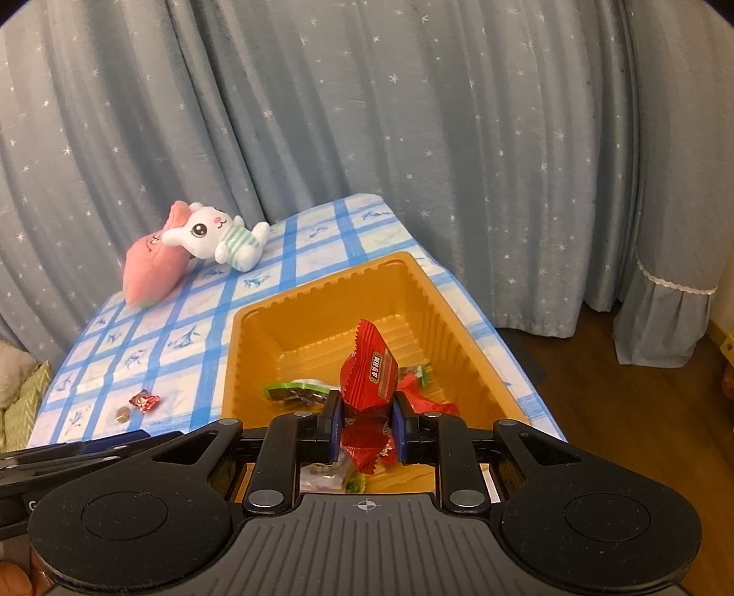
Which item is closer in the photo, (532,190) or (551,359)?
(532,190)

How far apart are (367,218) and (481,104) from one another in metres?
0.53

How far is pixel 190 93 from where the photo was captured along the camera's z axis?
582mm

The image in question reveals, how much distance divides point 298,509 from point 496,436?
5.7 centimetres

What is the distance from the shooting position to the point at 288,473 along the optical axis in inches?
2.58

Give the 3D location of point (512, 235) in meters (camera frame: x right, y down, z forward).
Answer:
(0.490, -0.275, 1.053)

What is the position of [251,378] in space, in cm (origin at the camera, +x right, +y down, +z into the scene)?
(-11.3, 5.9, 32.7)

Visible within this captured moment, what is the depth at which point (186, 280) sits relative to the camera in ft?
2.24

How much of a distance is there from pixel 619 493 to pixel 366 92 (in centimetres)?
88.0

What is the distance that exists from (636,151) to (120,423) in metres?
1.51

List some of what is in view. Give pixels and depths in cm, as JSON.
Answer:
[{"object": "small red candy", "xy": [146, 401], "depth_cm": 38.1}, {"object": "red snack packet", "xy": [369, 367], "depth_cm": 13.1}, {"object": "white rabbit plush", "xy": [220, 236], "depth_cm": 57.0}, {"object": "gold plastic tray", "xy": [257, 321], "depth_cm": 38.9}, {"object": "pink plush", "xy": [152, 266], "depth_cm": 57.6}, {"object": "green-edged wrapper", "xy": [298, 390], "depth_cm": 31.6}]

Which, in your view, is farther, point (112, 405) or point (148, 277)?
point (148, 277)

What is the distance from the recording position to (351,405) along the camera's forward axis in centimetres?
12.1

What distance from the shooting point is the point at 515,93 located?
2.443ft

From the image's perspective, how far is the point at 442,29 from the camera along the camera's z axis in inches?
24.82

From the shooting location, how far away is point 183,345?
0.48 metres

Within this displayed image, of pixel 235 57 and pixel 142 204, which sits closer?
pixel 235 57

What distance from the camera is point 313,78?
66.8 cm
